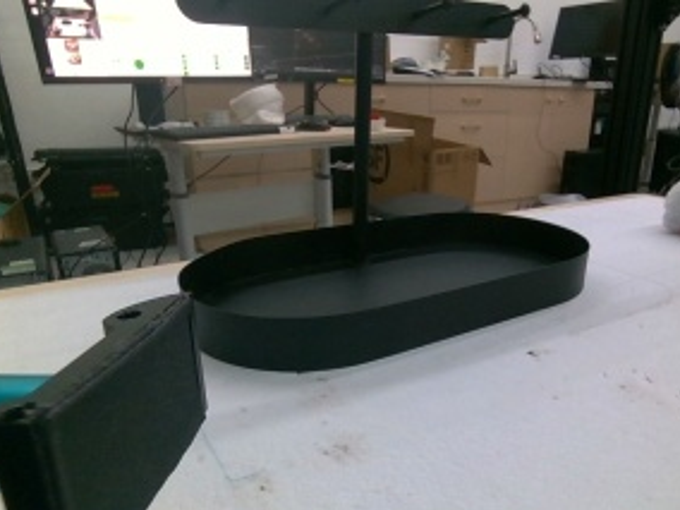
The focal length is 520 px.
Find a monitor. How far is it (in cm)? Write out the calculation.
Location: (106, 41)
Opposite edges: (32, 41), (247, 41)
Size in the image = 247 - 32 = 215 px
Actual size ~ 58.2 cm
Depth = focal length * actual size / size in the image = 520 * 58.2 / 215 = 140.8 cm
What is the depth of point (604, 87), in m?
3.411
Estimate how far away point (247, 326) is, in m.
0.256
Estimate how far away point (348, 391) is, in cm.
24.9
